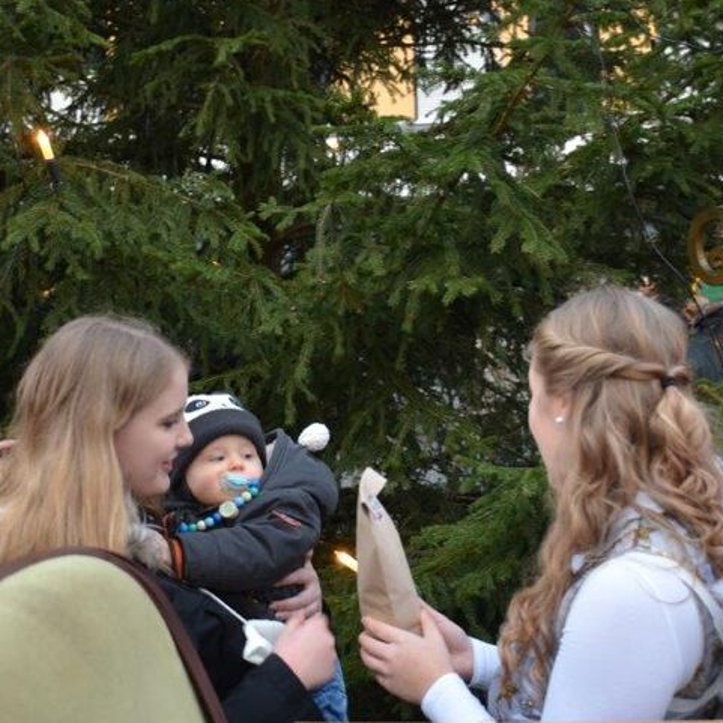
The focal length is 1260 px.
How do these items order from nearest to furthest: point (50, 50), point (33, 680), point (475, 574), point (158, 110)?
point (33, 680) → point (475, 574) → point (50, 50) → point (158, 110)

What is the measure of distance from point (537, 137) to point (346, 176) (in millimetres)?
665

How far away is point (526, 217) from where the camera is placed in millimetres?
3616

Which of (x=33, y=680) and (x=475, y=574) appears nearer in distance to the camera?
(x=33, y=680)

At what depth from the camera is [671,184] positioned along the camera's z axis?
13.9 feet

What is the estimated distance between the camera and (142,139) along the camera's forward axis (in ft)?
17.1

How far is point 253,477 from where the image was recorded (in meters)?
2.86

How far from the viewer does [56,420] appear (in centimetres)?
211

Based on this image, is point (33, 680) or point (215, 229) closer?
point (33, 680)

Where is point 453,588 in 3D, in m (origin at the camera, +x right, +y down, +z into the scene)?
(0.26, 0.65, 3.62)

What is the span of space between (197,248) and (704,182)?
1685 millimetres

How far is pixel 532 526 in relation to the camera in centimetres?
333

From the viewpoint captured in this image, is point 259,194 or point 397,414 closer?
point 397,414

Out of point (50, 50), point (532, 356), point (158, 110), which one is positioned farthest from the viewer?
point (158, 110)

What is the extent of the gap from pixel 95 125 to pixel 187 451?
271cm

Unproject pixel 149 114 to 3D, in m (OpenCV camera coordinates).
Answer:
(-0.87, -1.01, 5.16)

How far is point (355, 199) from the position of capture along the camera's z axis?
3681 mm

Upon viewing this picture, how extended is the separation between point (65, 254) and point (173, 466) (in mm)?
1352

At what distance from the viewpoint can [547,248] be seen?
3.50 m

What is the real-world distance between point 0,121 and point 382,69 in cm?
202

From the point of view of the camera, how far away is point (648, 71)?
4217mm

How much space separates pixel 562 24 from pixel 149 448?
6.13 ft

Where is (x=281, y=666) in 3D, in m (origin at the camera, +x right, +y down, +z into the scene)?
(-0.13, 0.50, 2.09)
